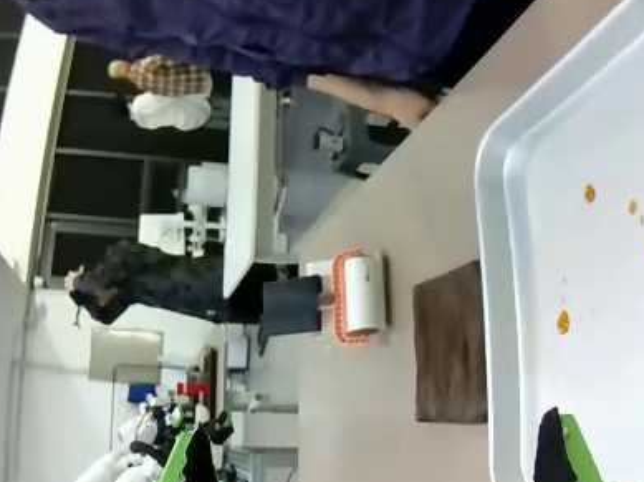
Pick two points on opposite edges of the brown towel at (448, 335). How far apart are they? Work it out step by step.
True span ~ 15.9 cm
Opposite edges: (447, 274), (451, 422)
Span in pixels = sqrt((451 - 447)**2 + (422 - 274)**2) = 148 px
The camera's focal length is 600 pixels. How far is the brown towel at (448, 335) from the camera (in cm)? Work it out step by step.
Depth = focal length * true span / span in pixels = 600 * 15.9 / 148 = 64.5 cm
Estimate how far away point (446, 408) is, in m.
0.607
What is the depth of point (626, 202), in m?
0.380
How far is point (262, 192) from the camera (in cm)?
207.6
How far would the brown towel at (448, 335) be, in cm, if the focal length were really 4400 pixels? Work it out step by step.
Depth = focal length * true span / span in pixels = 4400 * 15.9 / 148 = 472.7 cm
